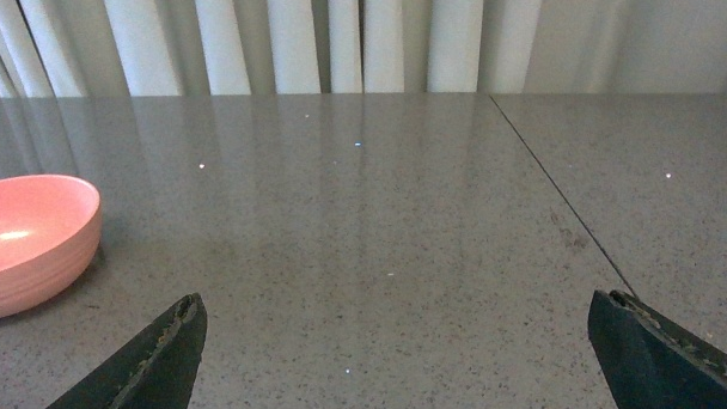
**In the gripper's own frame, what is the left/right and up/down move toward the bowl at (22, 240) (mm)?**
left by 275 / down by 156

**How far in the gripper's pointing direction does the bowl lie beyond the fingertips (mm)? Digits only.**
241

